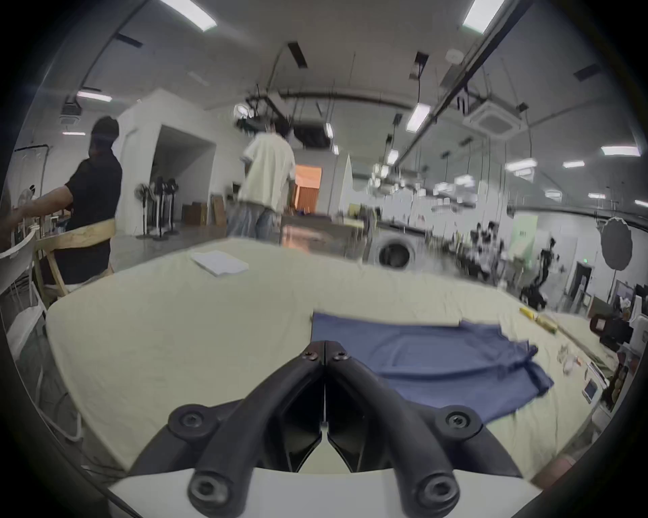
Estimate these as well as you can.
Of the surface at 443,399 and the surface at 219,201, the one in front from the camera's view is the surface at 443,399.
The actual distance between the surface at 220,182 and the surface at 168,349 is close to 19.1 ft.
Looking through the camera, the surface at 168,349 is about 0.8 ft away.
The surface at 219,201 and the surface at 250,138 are 8.5 ft apart.
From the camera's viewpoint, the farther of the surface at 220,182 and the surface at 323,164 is the surface at 323,164.
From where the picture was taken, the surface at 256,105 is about 14.3 ft away.
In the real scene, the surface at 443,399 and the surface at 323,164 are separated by 23.8 ft, point to point.
